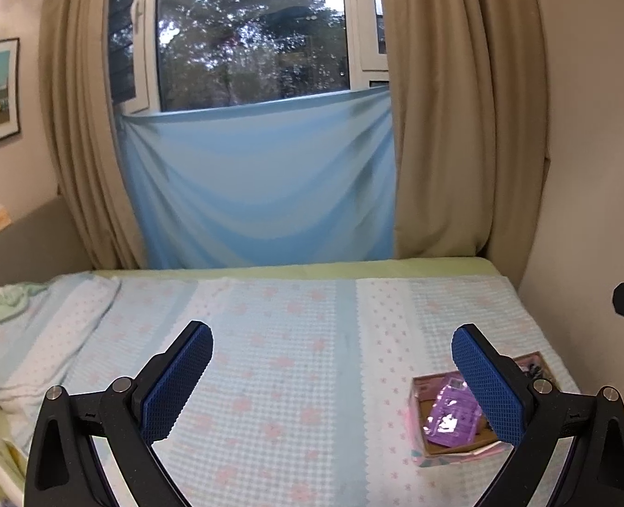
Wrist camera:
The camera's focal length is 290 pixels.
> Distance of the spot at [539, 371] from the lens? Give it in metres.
0.424 metres.
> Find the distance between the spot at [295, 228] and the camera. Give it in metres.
1.189 metres.
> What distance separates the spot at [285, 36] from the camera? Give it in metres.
0.858 metres.
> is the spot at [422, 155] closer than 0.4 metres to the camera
No.
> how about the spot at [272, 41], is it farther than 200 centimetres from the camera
No.
